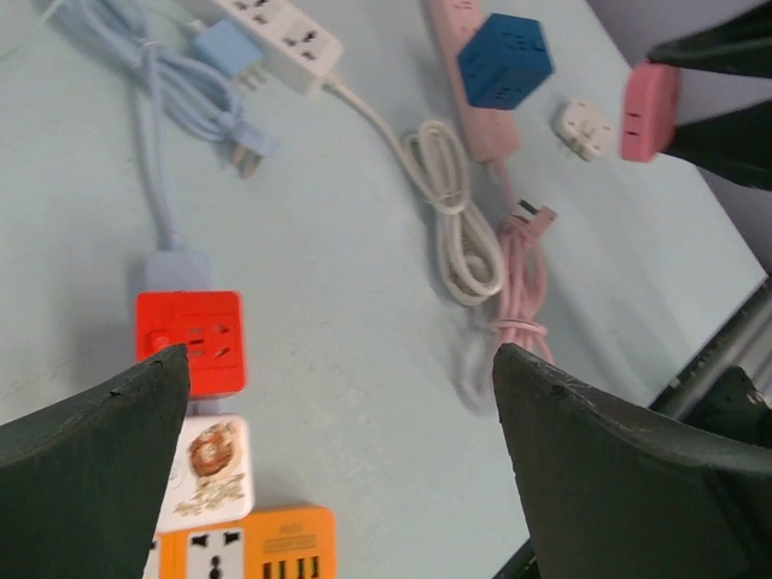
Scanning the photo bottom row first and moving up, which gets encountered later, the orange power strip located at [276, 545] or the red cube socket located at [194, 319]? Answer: the red cube socket
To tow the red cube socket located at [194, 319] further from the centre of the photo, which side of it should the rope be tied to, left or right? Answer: left
